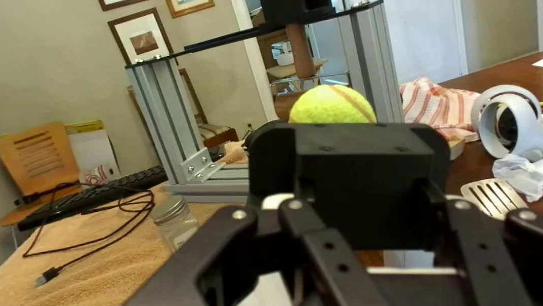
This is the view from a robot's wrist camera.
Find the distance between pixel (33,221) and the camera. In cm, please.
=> 81
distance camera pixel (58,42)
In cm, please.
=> 253
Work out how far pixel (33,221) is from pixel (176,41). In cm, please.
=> 219
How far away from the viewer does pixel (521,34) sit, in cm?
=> 284
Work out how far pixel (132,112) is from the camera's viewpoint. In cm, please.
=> 276
